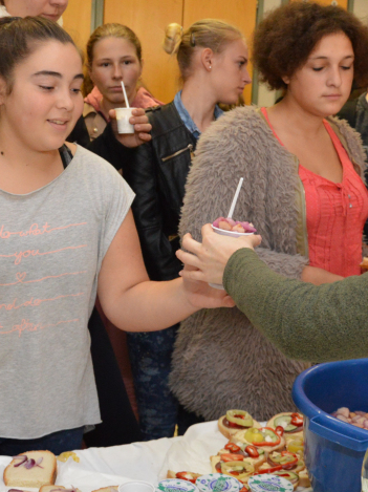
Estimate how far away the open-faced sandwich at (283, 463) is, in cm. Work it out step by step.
Opposite edges: (257, 468), (304, 467)
Actual size ~ 10.2 cm
Size in the image = sqrt((304 - 257)**2 + (468 - 467)**2) = 47 px
Focal length ~ 660 px
Depth = focal length * actual size / size in the image = 660 * 10.2 / 47 = 143.2 cm
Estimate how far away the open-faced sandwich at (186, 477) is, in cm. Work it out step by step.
Opposite edges: (167, 472), (197, 478)
Actual size ~ 6.2 cm
Size in the image = sqrt((197 - 167)**2 + (478 - 472)**2) = 31 px
Depth = focal length * actual size / size in the image = 660 * 6.2 / 31 = 132.0 cm
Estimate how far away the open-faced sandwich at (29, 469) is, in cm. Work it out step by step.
Opposite edges: (4, 469), (56, 469)
Actual size ~ 10.2 cm
Size in the image = 56 - 4 = 52 px
Depth = focal length * actual size / size in the image = 660 * 10.2 / 52 = 129.5 cm
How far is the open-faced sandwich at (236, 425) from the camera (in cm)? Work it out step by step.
Opposite edges: (219, 429), (252, 416)
Actual size ~ 8.3 cm
Size in the image = sqrt((252 - 219)**2 + (429 - 416)**2) = 35 px
Depth = focal length * actual size / size in the image = 660 * 8.3 / 35 = 156.5 cm
